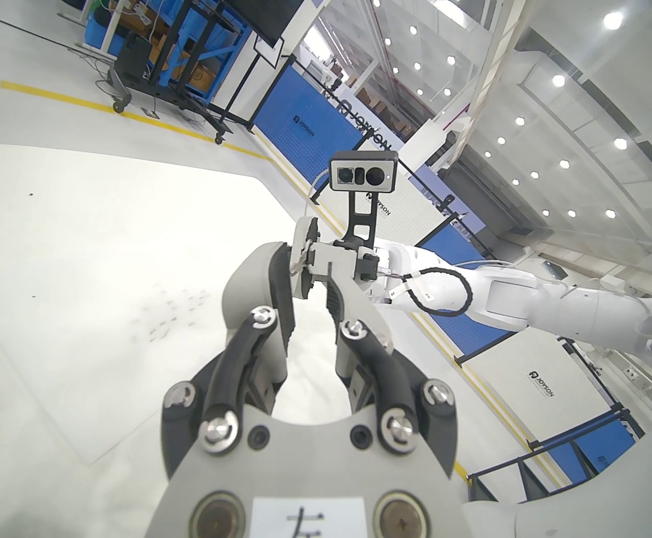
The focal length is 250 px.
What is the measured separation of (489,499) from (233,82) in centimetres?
459.6

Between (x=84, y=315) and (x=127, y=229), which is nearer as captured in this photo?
(x=84, y=315)

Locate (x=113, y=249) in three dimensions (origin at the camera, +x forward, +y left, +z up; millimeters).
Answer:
(302, 261, 25)

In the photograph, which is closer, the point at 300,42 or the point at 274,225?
the point at 274,225

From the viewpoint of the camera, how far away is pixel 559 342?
8.498 feet

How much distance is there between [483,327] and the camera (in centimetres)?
290.4

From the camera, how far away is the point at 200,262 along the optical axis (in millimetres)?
393

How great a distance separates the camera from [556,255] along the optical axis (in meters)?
4.656

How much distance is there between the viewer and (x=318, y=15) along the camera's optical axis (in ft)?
9.017

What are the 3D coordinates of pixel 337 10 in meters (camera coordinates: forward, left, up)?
(4.774, -0.441, 5.437)

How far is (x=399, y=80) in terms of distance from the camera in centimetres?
551.9

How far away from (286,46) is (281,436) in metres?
3.838

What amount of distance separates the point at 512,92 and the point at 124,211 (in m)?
5.866

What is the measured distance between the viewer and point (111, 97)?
1.683 meters

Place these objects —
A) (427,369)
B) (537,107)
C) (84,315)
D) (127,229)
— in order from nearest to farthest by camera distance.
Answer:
1. (84,315)
2. (127,229)
3. (427,369)
4. (537,107)

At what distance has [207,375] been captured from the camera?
0.250ft

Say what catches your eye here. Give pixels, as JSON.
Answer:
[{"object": "small silver key", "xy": [303, 257]}]

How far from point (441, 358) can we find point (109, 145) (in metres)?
3.629
